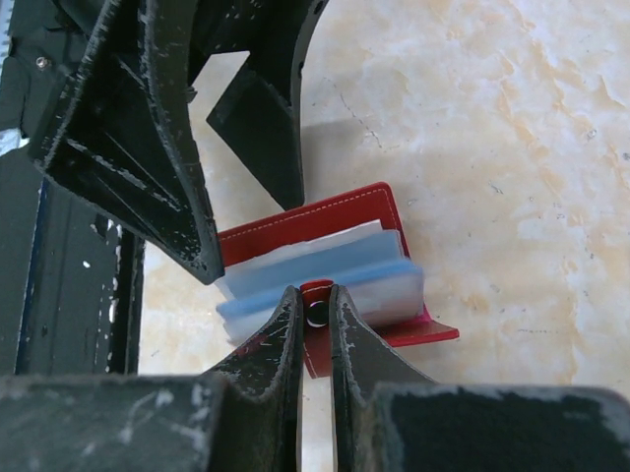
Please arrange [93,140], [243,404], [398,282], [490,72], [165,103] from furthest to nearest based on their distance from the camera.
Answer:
[490,72]
[398,282]
[93,140]
[165,103]
[243,404]

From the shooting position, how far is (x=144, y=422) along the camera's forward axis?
3.2 centimetres

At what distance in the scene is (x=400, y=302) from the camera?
0.197 metres

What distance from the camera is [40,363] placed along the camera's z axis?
278 mm

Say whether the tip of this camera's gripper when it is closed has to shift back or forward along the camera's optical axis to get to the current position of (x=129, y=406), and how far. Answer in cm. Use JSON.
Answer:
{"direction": "back", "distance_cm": 11.6}

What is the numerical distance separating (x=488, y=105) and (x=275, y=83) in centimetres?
14.0

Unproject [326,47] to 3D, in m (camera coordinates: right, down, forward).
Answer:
(0.008, -0.135, 0.305)

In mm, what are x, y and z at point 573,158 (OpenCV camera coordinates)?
(158, -47, 252)

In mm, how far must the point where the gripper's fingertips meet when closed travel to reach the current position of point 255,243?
83

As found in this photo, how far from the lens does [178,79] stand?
0.472ft

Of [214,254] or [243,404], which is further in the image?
[214,254]

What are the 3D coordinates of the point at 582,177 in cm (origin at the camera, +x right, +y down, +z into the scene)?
(16.1, -3.5, 24.9)

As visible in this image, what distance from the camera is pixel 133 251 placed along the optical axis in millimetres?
290

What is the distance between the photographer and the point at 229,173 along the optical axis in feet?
0.957

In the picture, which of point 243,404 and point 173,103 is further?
point 173,103

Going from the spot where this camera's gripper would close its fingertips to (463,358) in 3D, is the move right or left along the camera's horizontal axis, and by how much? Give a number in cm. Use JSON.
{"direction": "right", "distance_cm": 8.1}

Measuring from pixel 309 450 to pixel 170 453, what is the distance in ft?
0.762

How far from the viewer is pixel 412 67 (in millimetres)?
288

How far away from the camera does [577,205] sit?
0.804 feet

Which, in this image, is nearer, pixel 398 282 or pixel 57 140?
pixel 57 140

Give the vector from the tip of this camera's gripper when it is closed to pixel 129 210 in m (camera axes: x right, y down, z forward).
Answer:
(-0.079, -0.032, 0.032)

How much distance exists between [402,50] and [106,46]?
21.4 centimetres

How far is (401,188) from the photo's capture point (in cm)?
26.7

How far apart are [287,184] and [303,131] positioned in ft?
0.189

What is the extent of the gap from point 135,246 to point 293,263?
14.0 centimetres

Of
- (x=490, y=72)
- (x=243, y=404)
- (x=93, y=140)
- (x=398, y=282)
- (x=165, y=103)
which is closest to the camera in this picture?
(x=243, y=404)

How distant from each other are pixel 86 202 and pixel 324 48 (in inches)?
7.96
